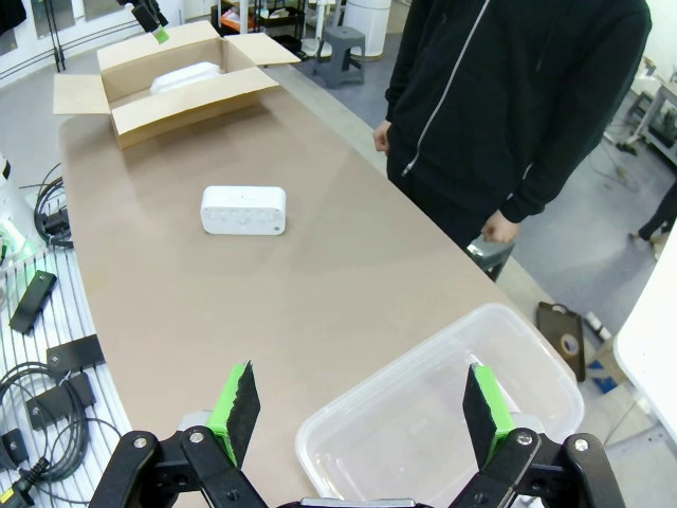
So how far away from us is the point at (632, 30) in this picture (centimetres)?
About 39.9 cm.
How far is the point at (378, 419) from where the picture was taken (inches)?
Its depth is about 18.6 in.
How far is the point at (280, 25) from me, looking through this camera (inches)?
The camera is 107.6 in from the point at (280, 25).
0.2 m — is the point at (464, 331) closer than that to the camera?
Nope.
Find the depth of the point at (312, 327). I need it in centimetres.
It's 54.4 cm away.
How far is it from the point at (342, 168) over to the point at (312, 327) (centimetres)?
Somewhere around 36.1 cm.
